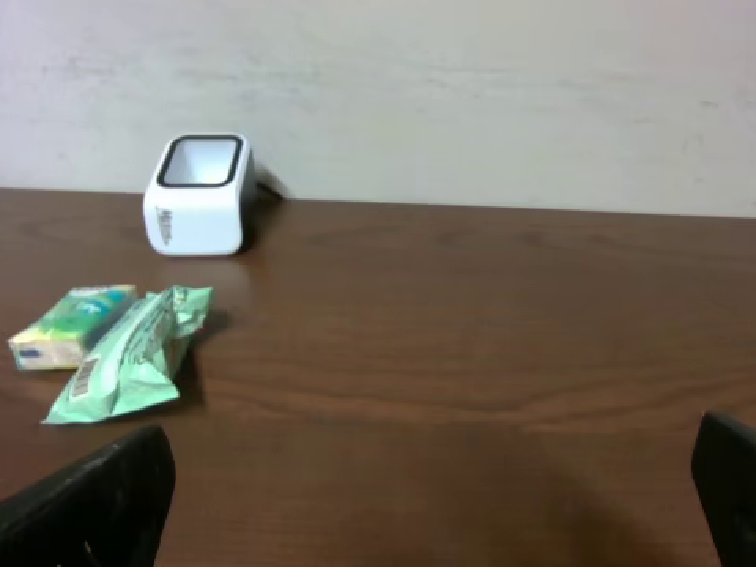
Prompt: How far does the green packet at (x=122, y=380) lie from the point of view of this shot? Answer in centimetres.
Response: It's 29.8 cm away.

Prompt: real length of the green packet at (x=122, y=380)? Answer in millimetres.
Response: Roughly 105 mm at its longest.

